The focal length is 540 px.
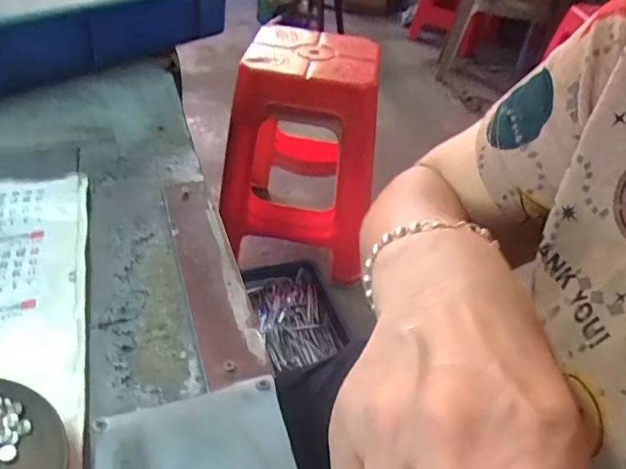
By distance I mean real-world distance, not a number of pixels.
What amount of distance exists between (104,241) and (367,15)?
231.3cm

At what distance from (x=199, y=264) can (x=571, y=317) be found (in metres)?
0.234

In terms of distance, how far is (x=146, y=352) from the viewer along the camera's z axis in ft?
1.039

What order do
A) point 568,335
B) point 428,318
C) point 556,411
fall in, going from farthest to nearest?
1. point 568,335
2. point 428,318
3. point 556,411

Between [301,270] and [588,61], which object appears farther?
[301,270]

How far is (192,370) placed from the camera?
1.008 feet

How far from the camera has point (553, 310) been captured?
0.289 metres

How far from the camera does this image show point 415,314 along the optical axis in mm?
192

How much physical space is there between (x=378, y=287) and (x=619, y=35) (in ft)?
0.536

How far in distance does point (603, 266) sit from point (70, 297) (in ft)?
0.998

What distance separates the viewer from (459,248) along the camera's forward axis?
0.219 meters

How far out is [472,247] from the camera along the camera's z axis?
22.1 centimetres

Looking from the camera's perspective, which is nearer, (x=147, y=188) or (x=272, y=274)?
(x=147, y=188)

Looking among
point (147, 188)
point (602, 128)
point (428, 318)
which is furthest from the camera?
point (147, 188)

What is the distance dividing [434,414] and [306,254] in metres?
1.161

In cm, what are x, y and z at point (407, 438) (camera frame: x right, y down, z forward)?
(2.8, 5.9, 15.6)

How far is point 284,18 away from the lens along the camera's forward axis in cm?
197.8

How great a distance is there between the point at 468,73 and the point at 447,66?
182 mm

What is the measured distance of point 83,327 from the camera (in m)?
0.319

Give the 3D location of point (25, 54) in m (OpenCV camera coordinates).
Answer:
(-0.341, -0.213, 0.637)

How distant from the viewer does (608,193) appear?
257mm

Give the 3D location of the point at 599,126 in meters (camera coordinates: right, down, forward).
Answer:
(0.134, -0.051, 0.251)
